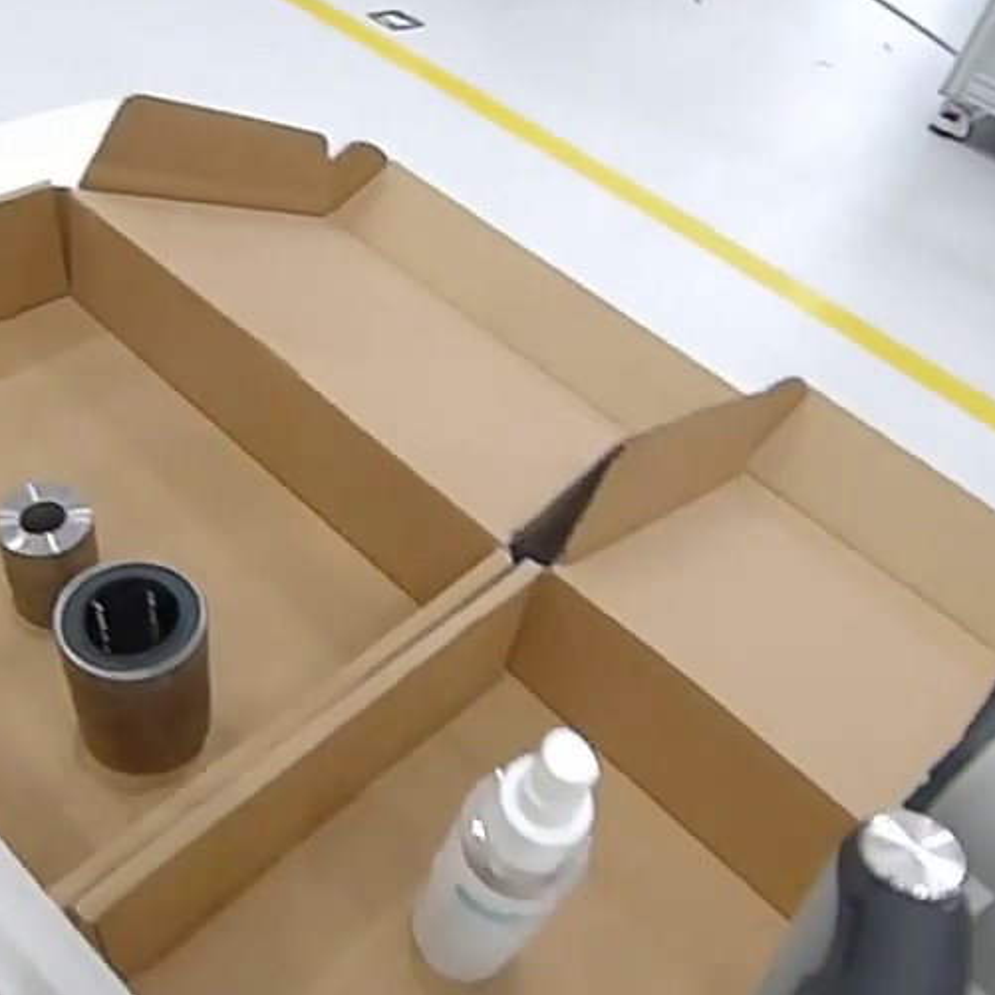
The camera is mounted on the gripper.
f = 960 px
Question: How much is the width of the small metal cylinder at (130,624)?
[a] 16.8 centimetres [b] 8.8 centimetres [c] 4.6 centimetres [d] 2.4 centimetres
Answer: [c]

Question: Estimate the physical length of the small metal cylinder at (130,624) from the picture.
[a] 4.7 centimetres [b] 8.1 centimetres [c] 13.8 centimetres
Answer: [b]

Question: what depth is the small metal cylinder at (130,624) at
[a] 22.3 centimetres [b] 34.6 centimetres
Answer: [b]

